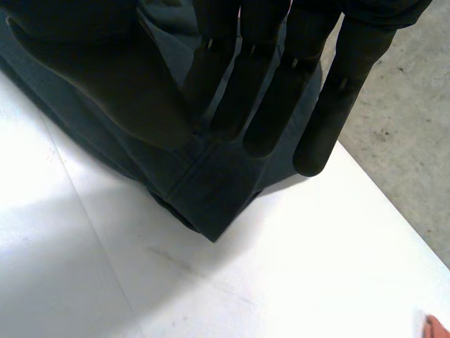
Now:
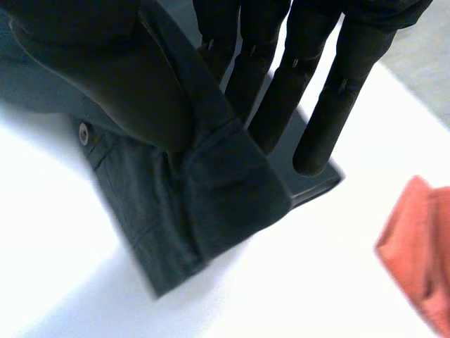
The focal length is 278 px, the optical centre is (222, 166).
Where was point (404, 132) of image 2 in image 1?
[396, 250]
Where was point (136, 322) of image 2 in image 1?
out of view
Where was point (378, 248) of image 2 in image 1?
out of view
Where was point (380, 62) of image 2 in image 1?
[355, 160]
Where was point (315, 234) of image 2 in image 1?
out of view
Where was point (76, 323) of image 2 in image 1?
out of view
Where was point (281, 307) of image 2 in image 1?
out of view
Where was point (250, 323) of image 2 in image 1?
out of view
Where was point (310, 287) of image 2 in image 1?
out of view
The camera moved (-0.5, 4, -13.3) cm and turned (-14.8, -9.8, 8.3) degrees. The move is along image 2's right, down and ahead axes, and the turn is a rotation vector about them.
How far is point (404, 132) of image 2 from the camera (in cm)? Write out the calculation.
Same point in image 1: (396, 250)
Lens distortion: small
With the camera's turn undone = (396, 250) rotated by (14.8, 9.8, -8.3) degrees = (470, 150)
Parallax in x = 470 - 404 = 66 px
Pixels from centre = 470 - 222 = 248 px
Depth = (focal length * move right - pixels from centre * move ahead) / parallax = (278 * (-0.5) - 248 * (-13.3)) / 66 = (-139 - (-3298.4)) / 66 = 3159.4 / 66 = 47.9 cm
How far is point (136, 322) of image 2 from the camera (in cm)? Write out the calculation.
Same point in image 1: out of view, so can't triangulate
Depth by eye: about 19.4 cm
